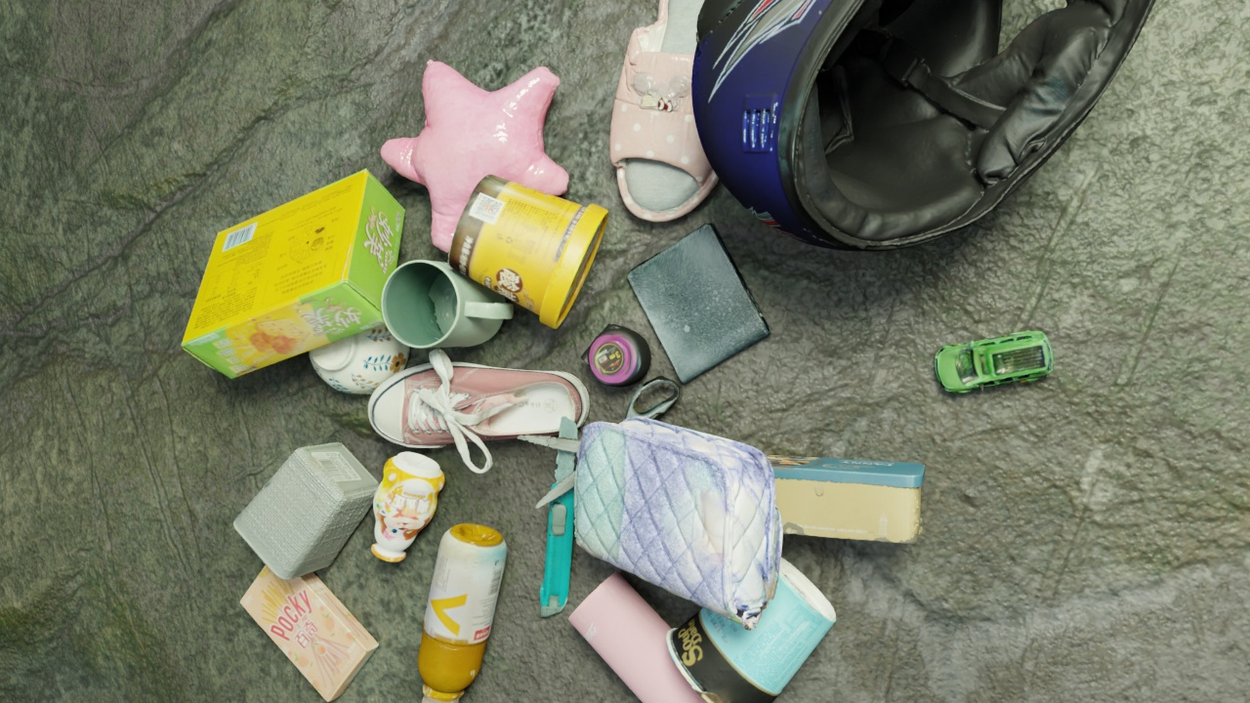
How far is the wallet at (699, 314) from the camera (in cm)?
82.9
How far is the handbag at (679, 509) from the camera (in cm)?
73.9
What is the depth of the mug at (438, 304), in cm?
86.4
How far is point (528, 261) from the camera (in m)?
0.759
